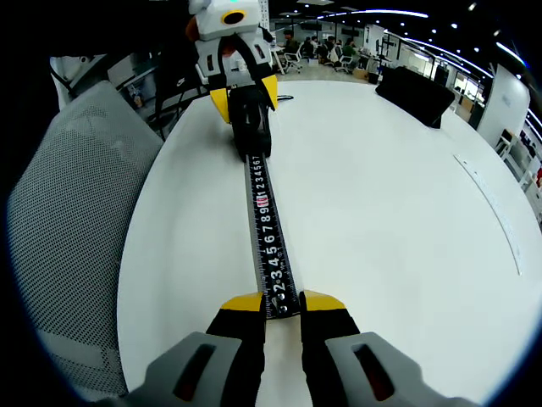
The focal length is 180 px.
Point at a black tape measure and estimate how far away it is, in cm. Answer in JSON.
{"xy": [272, 262], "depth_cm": 12.6}
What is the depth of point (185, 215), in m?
0.18
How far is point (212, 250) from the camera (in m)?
0.15
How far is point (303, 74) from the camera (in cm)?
297.9
